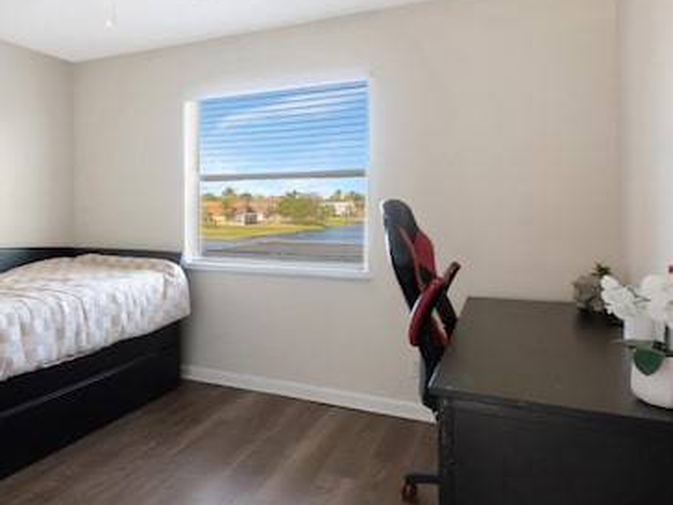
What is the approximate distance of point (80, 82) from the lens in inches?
146

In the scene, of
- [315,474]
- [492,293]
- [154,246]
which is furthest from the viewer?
[154,246]

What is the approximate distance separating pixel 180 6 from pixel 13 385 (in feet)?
7.10

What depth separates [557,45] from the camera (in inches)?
109

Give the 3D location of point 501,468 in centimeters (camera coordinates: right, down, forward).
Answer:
(38, 52, 141)

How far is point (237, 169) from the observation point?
3514 mm

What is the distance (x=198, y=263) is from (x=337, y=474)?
1666 millimetres

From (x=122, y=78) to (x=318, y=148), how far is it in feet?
5.39

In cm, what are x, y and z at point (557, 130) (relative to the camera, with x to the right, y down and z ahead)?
(107, -63, 281)

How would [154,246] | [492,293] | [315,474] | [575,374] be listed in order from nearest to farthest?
1. [575,374]
2. [315,474]
3. [492,293]
4. [154,246]

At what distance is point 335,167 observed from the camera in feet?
10.8

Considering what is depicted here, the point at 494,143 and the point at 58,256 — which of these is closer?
the point at 494,143

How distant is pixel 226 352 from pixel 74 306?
1267mm

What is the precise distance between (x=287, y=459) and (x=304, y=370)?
2.60ft

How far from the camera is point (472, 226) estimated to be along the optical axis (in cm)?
298

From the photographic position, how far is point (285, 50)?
320 centimetres

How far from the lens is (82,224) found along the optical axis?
12.6 ft

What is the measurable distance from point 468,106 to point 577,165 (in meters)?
0.60

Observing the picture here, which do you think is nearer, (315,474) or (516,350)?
(516,350)

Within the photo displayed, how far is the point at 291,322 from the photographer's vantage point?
132 inches

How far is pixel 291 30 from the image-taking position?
318 cm

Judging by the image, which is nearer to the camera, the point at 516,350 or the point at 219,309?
the point at 516,350

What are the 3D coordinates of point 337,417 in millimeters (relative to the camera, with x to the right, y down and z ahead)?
(-28, 933, 3135)
